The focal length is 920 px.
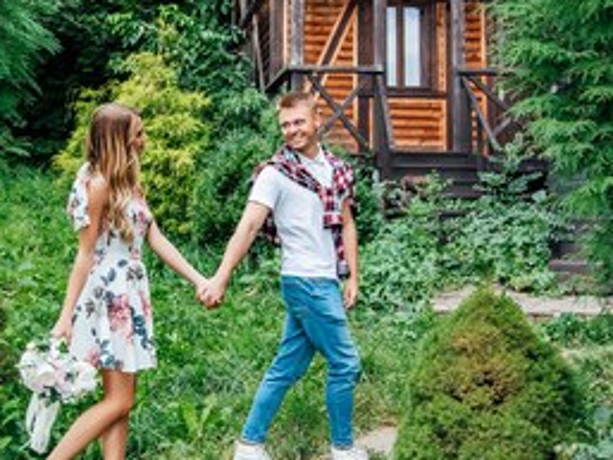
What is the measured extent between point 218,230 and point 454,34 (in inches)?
196

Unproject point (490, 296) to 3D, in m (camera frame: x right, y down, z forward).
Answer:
(0.77, 0.28, 4.03)

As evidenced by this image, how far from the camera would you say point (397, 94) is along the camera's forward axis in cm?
1466

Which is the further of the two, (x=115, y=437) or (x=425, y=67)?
(x=425, y=67)

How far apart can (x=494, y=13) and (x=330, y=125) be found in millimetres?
8428

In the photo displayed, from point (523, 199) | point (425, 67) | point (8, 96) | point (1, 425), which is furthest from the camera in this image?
point (425, 67)

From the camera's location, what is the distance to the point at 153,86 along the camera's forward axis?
12601 millimetres

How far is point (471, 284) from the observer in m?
9.25

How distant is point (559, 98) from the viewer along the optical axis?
11.7ft

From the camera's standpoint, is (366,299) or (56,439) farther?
(366,299)

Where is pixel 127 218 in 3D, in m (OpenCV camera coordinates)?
(-0.78, -0.05, 3.93)

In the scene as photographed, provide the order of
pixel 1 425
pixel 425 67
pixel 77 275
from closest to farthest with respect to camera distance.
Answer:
pixel 77 275 → pixel 1 425 → pixel 425 67

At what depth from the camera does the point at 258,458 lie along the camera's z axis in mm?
4344

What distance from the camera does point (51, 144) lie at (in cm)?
1599

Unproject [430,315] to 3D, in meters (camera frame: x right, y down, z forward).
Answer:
(0.99, 0.69, 7.64)

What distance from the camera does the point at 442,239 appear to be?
1037 centimetres

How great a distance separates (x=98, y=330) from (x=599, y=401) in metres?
2.90

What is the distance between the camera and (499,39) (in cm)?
388

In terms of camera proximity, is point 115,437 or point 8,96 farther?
point 115,437

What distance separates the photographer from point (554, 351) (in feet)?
12.9

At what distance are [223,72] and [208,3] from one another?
1.76 metres

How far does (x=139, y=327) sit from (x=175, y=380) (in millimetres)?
1899

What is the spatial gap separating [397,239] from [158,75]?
4.94 meters
